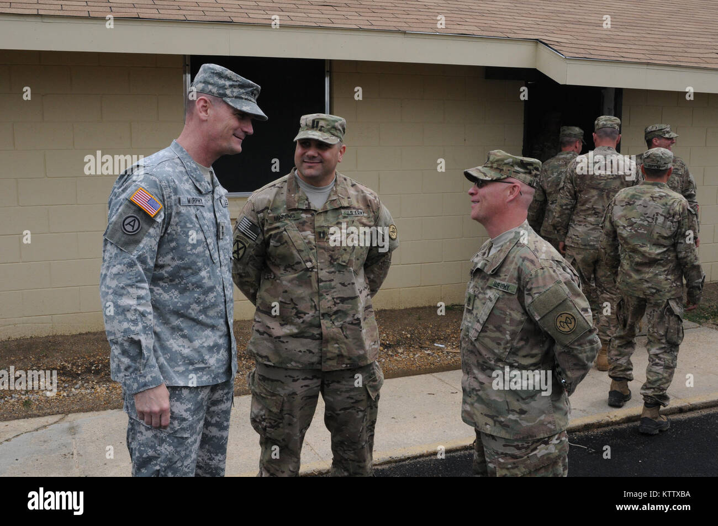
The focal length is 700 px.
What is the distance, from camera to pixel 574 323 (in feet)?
9.93

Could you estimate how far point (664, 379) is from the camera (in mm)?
5273

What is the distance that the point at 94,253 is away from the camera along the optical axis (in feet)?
23.3

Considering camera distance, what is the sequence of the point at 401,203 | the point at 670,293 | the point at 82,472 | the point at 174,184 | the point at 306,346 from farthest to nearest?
the point at 401,203 > the point at 670,293 > the point at 82,472 > the point at 306,346 > the point at 174,184

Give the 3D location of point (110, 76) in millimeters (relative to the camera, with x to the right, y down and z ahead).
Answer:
(-2472, -1854, 6922)

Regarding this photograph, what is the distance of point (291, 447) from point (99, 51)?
4306mm

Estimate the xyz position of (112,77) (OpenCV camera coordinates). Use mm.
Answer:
(-2459, -1850, 6930)

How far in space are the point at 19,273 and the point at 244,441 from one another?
334 centimetres

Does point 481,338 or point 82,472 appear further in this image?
point 82,472

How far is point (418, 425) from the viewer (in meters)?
5.36

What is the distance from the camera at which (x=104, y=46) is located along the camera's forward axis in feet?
20.4

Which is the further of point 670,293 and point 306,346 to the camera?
point 670,293

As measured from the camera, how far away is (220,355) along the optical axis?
3021mm

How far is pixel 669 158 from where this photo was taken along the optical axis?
529 centimetres

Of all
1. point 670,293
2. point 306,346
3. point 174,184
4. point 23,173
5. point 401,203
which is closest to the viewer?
point 174,184

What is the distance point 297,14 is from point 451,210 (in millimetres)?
3013

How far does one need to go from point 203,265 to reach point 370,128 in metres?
5.41

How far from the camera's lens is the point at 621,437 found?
17.4ft

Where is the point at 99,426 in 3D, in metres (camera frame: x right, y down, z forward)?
(-1.94, 1.22, 5.18)

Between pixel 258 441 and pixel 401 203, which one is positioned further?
pixel 401 203

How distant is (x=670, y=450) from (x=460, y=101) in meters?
4.97

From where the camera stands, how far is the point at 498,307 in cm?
319

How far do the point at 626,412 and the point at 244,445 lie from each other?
3085 mm
